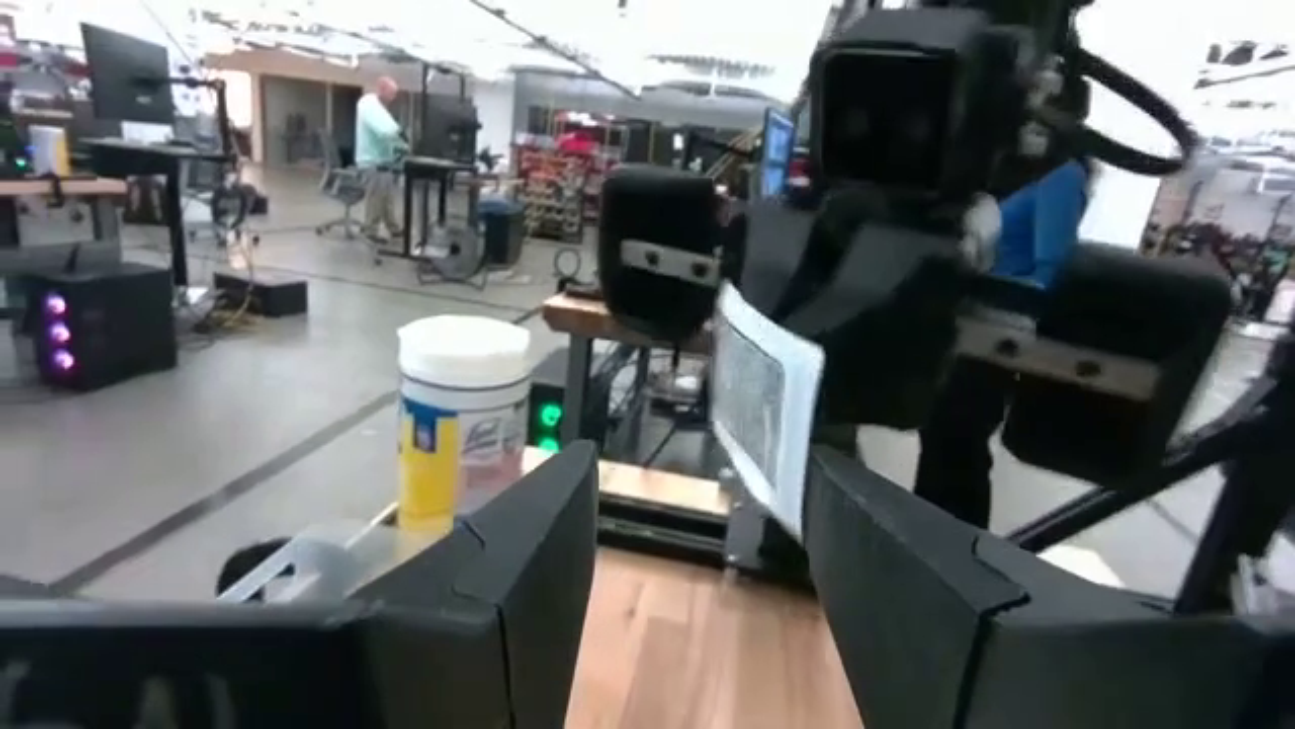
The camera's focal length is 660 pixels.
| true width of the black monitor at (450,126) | 47.0 cm. |
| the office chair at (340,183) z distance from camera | 567.9 cm. |
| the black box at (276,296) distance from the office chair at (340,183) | 213.6 cm. |
